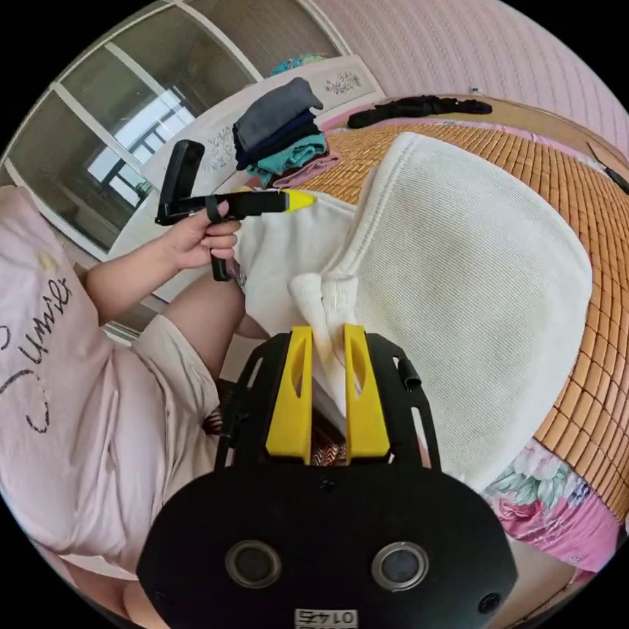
- How much more depth does the spot at pixel (x=342, y=213) have than the spot at pixel (x=200, y=431)?
- About 7.7 cm
- How far into the scene is the spot at pixel (x=214, y=421), counting from the camera?
- About 35.2 cm
- How far into the scene is the spot at pixel (x=168, y=416), counting from the camera?
- About 23.7 cm
